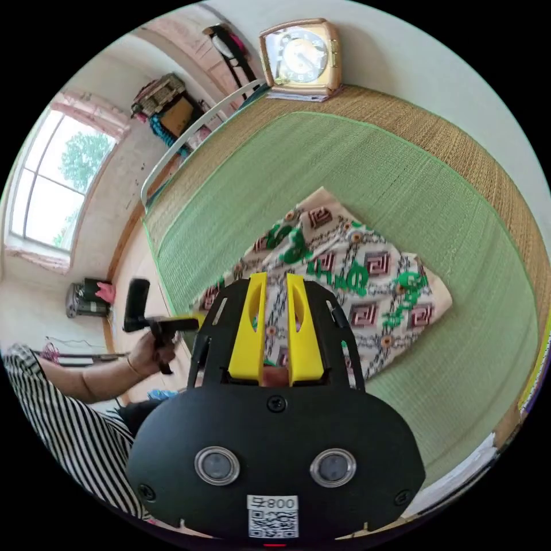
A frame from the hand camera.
Question: camera distance: the point at (227, 214) less than the point at (350, 213)? (yes/no)
Answer: No.

Question: Could you work out the distance between the point at (350, 213) and the point at (259, 165)? (Unit: centimetres) Digits only.
Answer: 24.8

Question: Between the point at (272, 322) and the point at (363, 267), how far is it? (Unit: centimetres) Digits only.
Answer: 16.4

